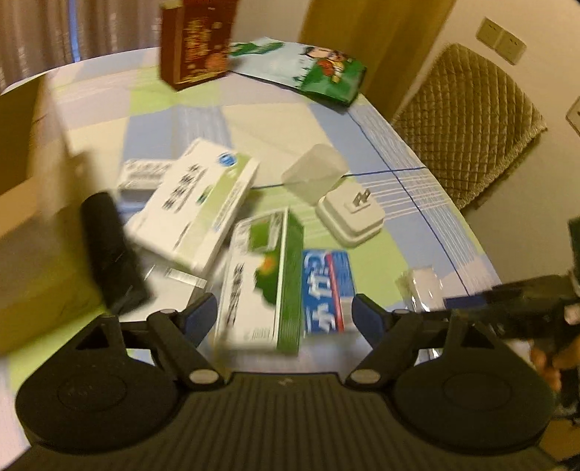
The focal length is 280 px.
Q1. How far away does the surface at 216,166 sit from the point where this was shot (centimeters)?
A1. 24.1

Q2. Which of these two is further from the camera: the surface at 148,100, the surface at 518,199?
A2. surface at 518,199

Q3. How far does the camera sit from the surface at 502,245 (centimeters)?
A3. 69.0

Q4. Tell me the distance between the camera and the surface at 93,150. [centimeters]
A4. 27.5

